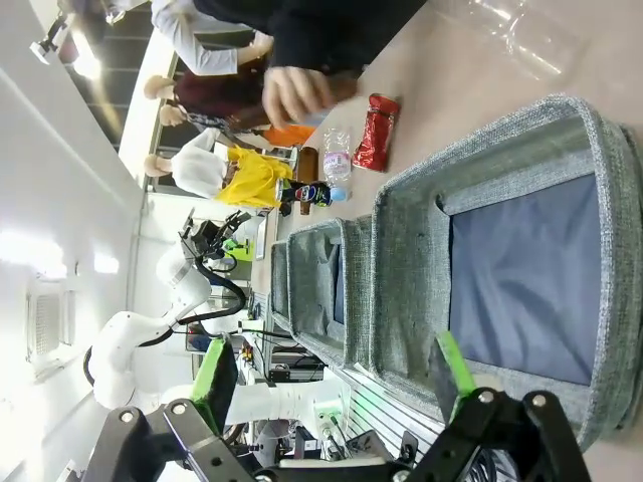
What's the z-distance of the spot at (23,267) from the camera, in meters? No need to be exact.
Around 2.01 m.
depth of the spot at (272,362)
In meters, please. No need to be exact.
Around 2.35 m.
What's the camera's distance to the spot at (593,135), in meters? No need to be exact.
Around 0.15 m.
